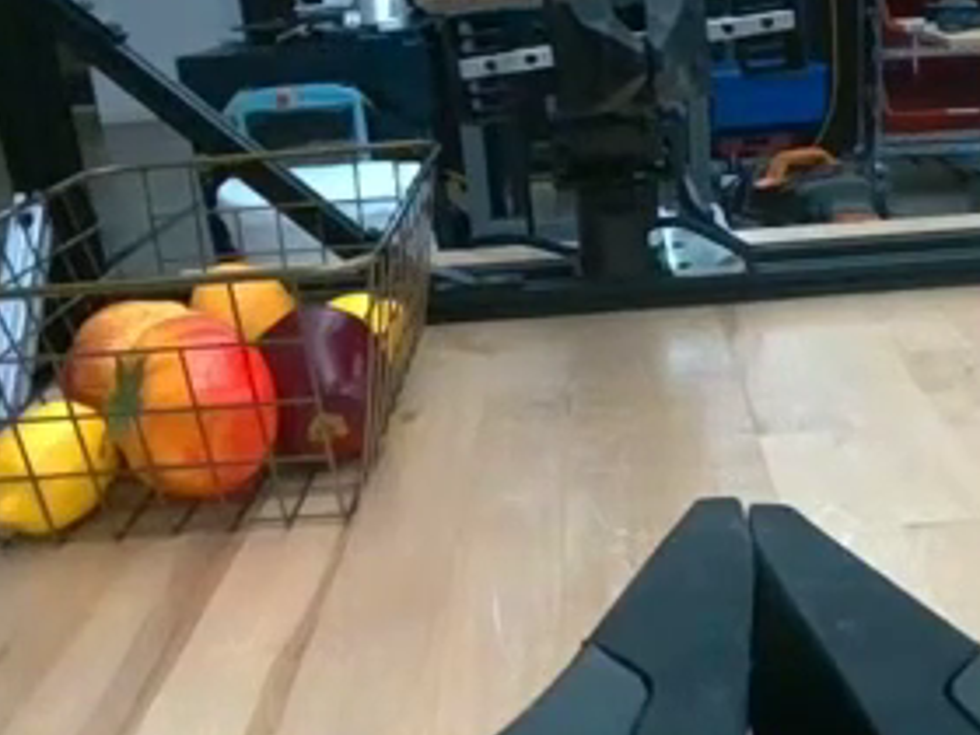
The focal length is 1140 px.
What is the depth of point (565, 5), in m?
0.556
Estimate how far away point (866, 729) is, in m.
0.066
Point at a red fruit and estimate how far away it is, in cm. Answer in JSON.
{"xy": [316, 348], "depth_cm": 53.5}
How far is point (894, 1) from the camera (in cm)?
406.8
